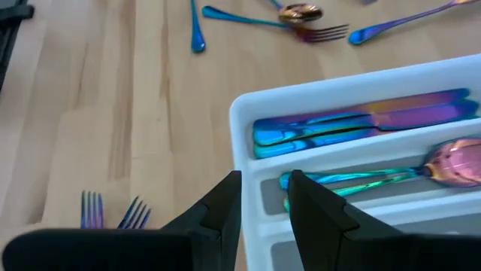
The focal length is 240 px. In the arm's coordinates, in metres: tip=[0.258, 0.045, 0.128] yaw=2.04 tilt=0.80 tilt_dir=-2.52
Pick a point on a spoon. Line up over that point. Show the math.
Spoon: pixel (451, 161)
Where the gripper would land: (273, 214)
Offset right in the picture ≈ 0.159 m
Offset up in the picture ≈ 0.042 m
Picture right, in the arm's axes = (cos(yaw), sin(yaw)) = (cos(2.04), sin(2.04)) = (-0.452, 0.892)
Picture up, in the arm's axes = (-sin(yaw), cos(yaw)) = (-0.892, -0.452)
Move = offset right × picture right + offset up × picture up = 0.159 × (-0.452, 0.892) + 0.042 × (-0.892, -0.452) = (-0.109, 0.123) m
Target = tip + move = (0.258, 0.045) + (-0.109, 0.123) = (0.149, 0.168) m
Distance to move = √((-0.109)² + 0.123²) = 0.164 m
Lined up before moving (within 0.02 m)? 0.164 ≥ 0.02, so no
